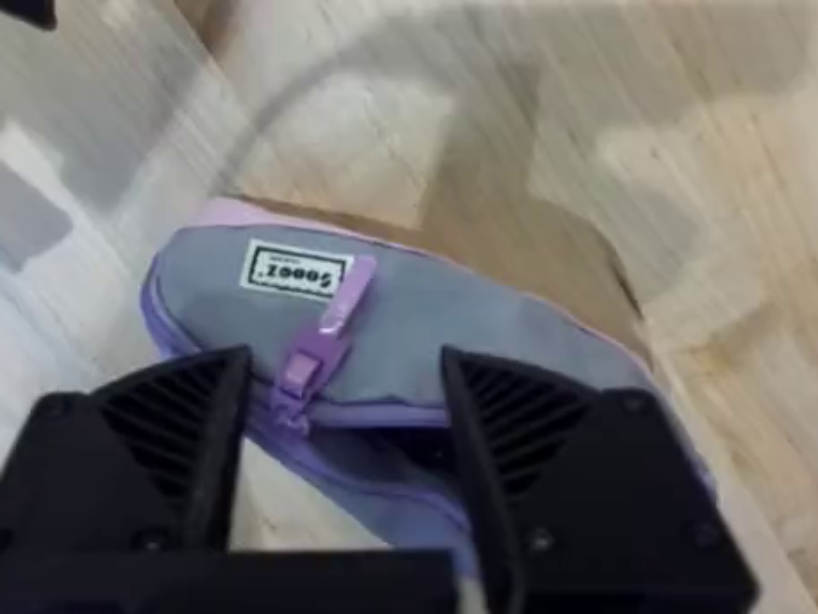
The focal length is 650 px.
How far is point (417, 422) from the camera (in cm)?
21.1
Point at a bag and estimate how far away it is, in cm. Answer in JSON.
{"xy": [343, 304], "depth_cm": 22.1}
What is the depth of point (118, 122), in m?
0.28
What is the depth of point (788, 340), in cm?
27.1
